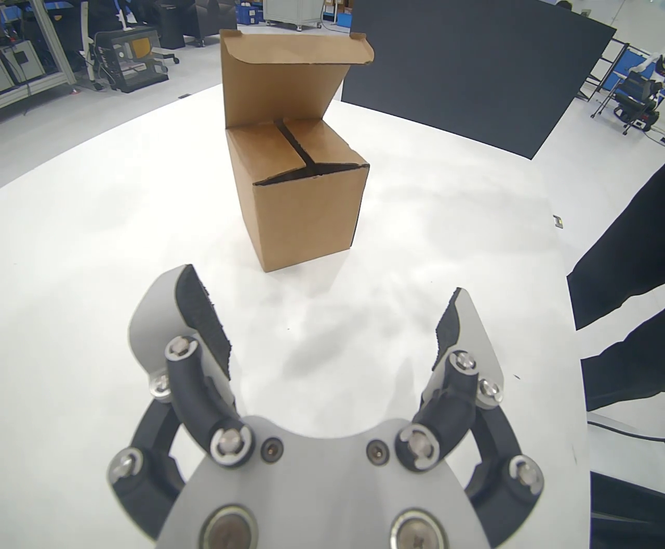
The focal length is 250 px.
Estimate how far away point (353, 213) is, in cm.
19.9
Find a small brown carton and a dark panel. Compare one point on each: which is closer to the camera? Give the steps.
Small brown carton: pixel (304, 210), depth ≈ 17.4 cm
Dark panel: pixel (467, 68), depth ≈ 73.1 cm
Compare the depths: 17.4 < 73.1
Closer: small brown carton
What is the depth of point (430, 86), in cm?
81.1
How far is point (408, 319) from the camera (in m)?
0.19
